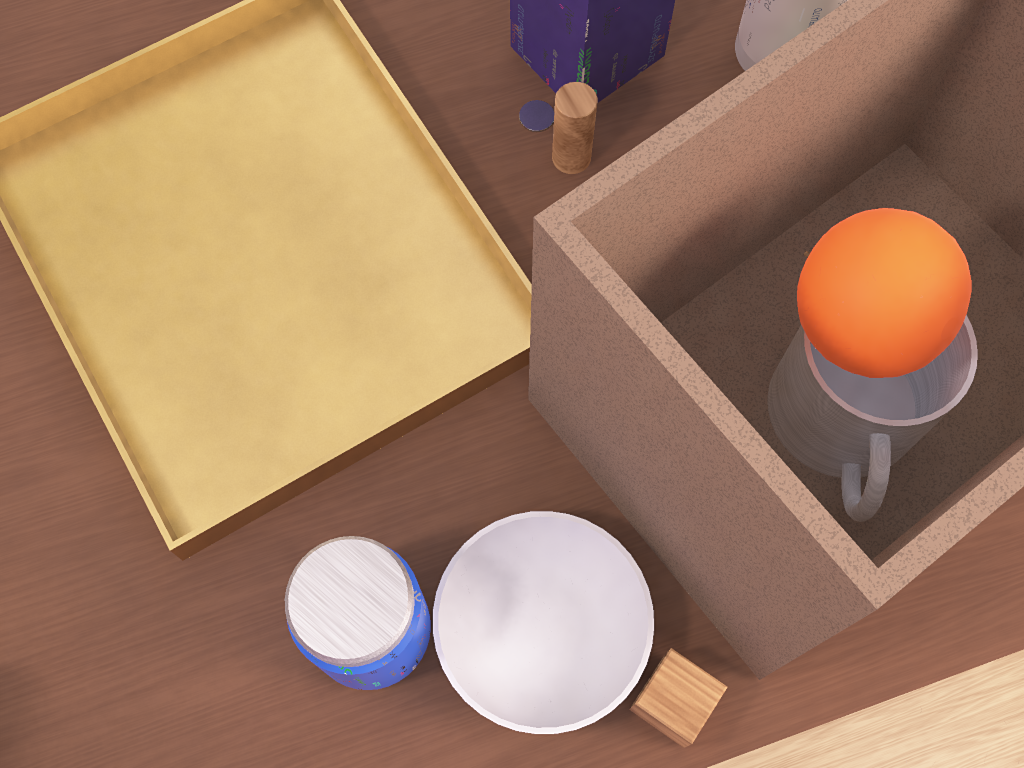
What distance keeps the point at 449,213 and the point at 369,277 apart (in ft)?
0.209

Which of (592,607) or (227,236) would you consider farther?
(227,236)

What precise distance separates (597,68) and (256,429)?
295 mm

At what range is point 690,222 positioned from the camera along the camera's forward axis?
1.922 ft

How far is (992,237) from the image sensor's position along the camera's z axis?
2.363ft

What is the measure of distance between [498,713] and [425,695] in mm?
49

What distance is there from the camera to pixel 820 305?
1.810ft

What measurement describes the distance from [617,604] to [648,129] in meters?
0.303

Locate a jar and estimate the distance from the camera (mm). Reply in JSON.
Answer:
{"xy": [358, 612], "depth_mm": 552}

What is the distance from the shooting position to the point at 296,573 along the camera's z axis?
55.8cm

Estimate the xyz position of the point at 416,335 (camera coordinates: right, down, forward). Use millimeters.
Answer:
(-56, -28, 699)

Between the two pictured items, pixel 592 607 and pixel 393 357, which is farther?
pixel 393 357

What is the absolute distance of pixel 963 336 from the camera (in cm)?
60.4

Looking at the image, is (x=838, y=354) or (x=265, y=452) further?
(x=265, y=452)

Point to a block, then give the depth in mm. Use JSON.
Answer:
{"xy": [678, 698], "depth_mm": 597}

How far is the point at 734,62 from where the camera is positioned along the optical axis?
2.520ft

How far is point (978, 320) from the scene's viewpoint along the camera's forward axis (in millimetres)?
701

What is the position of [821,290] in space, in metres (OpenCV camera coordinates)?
(0.143, -0.043, 0.550)

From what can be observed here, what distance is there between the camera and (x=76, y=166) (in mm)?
739
